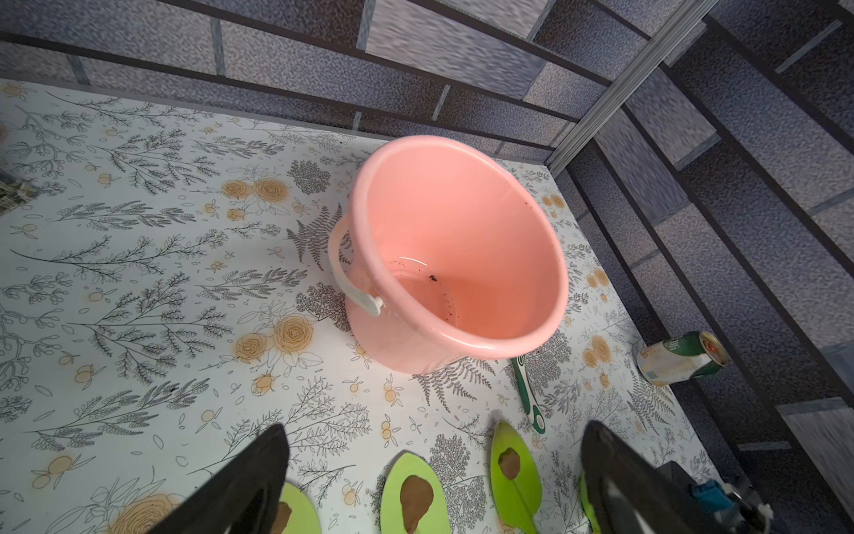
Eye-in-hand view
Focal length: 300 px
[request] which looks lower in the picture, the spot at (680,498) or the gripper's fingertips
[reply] The spot at (680,498).
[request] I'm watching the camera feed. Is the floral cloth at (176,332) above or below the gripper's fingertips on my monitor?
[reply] Above.
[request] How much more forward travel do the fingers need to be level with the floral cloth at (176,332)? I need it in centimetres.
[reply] 17.0cm.
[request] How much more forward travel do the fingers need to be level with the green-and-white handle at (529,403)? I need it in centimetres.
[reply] 22.4cm.
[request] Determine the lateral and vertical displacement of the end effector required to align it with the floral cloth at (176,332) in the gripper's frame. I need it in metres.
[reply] 0.248m to the left / 0.098m down.
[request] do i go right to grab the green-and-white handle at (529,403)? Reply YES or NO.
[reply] YES.
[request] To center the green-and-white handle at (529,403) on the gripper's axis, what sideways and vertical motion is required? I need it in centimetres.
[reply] 13.4cm to the right / 25.5cm down.
